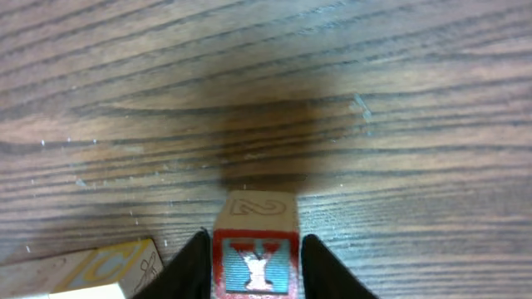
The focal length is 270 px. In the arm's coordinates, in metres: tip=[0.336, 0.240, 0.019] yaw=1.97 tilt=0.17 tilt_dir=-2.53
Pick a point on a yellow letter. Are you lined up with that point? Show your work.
Yellow letter: pixel (105, 267)
Where the gripper would land: (263, 247)
Offset right in the image: about -0.068 m
Offset up in the image: about -0.020 m
Image right, in the arm's axes = (cos(yaw), sin(yaw)) = (cos(1.97), sin(1.97)) = (-0.389, 0.921)
Image up, in the arm's axes = (-sin(yaw), cos(yaw)) = (-0.921, -0.389)
Move = offset right * image right + offset up * image up = -0.068 * (-0.389, 0.921) + (-0.020) * (-0.921, -0.389) = (0.045, -0.055) m
New position = tip + move = (0.336, 0.240) + (0.045, -0.055) = (0.381, 0.185) m
Length of the move = sqrt(0.045^2 + (-0.055)^2) = 0.071 m
Lined up (within 0.02 m)? 0.071 >= 0.02, so no
